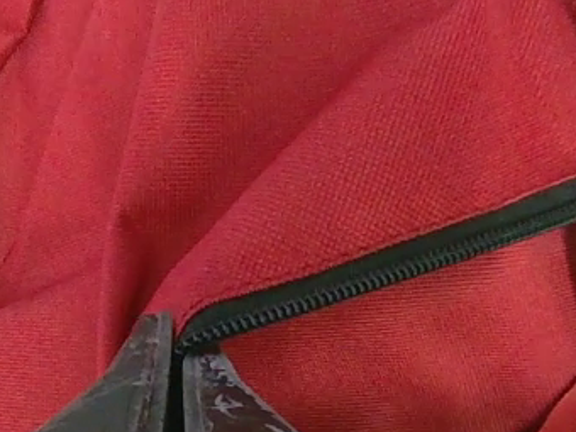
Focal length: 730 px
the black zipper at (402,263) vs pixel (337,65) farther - Pixel (337,65).
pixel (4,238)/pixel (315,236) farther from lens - Pixel (4,238).
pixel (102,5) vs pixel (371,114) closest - Pixel (371,114).
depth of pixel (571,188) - 173 mm.
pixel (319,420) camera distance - 189 mm.
